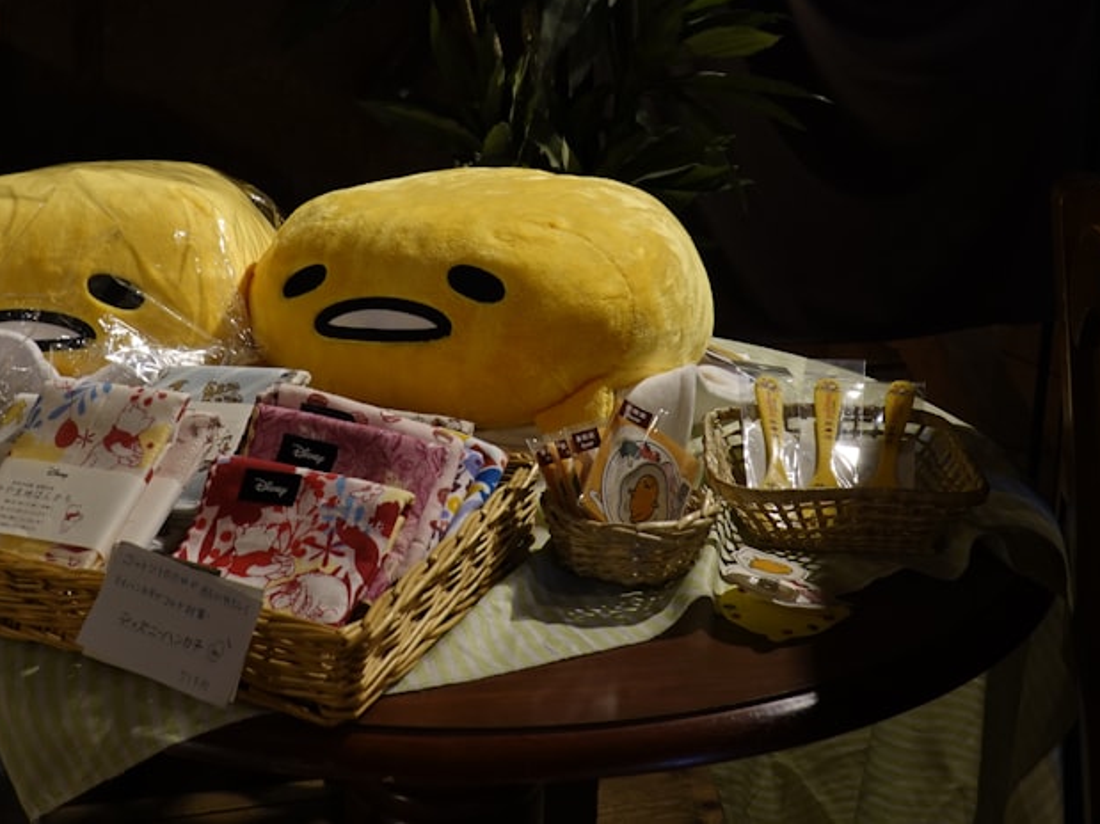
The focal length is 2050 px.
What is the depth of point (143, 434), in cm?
140.9
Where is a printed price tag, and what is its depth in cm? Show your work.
Pixel: (173, 624)
Endpoints: (98, 594), (247, 654)
Size in the image = √((247 − 98)² + (654 − 594)²) = 161 px
Physical size ≈ 10.0 cm
Depth = focal length × physical size / size in the image = 2050 × 10.0 / 161 = 127.3 cm
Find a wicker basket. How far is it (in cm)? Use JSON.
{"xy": [278, 638], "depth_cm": 123.5}
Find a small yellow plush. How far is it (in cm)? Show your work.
Pixel: (484, 295)
Endpoints: (246, 292), (711, 295)
Size in the image = √((711 − 246)² + (295 − 292)²) = 465 px
Physical size ≈ 37.8 cm
Depth = focal length × physical size / size in the image = 2050 × 37.8 / 465 = 166.6 cm
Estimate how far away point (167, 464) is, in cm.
140.5
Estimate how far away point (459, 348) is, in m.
1.631
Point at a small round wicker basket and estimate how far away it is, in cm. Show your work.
Pixel: (628, 542)
Endpoints: (551, 540), (704, 544)
Size in the image = √((704 − 551)² + (544 − 540)²) = 153 px
Physical size ≈ 10.4 cm
Depth = focal length × physical size / size in the image = 2050 × 10.4 / 153 = 139.3 cm
